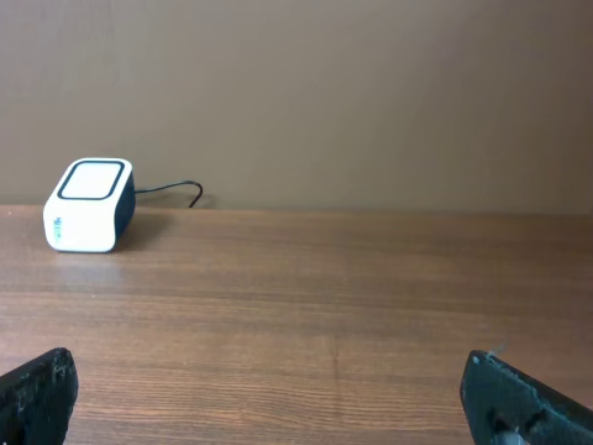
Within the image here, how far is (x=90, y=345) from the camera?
0.345 m

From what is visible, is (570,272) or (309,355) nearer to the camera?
(309,355)

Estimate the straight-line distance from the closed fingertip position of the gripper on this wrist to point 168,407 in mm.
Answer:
242

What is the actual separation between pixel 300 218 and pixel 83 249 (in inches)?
11.86

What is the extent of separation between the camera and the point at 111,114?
0.570m

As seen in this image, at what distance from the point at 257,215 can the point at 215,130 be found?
141 millimetres

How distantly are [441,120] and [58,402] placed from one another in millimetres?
607

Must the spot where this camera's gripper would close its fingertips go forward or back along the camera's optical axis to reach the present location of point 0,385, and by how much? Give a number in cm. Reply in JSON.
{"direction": "back", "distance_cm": 2.6}

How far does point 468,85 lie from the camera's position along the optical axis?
579 mm

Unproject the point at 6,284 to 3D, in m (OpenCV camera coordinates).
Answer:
(-0.319, 0.069, 0.418)

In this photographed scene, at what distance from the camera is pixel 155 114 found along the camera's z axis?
0.573 m

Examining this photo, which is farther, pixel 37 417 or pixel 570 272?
pixel 570 272

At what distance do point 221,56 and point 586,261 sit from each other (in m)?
0.549

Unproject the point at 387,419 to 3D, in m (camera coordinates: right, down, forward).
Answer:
(0.066, 0.145, 0.299)

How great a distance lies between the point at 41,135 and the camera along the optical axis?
577mm

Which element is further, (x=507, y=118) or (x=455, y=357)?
(x=507, y=118)

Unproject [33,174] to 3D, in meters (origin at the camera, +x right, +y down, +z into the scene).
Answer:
(-0.414, -0.075, 0.602)

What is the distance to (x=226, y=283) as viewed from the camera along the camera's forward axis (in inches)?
17.47

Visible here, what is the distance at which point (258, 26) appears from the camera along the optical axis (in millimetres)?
531

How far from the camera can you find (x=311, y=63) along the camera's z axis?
0.556 meters

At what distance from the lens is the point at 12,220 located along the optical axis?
1.826 ft

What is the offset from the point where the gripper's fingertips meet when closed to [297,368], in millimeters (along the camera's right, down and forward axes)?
(7, 88, 243)

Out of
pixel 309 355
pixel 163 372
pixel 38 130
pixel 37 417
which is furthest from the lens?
pixel 38 130

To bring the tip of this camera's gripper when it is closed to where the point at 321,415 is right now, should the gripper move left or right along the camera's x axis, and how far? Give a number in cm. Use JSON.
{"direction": "right", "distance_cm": 2.5}

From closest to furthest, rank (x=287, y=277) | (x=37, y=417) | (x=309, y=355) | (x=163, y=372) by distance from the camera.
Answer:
1. (x=37, y=417)
2. (x=163, y=372)
3. (x=309, y=355)
4. (x=287, y=277)

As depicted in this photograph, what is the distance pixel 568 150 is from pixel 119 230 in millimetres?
659

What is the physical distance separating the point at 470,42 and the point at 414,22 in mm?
82
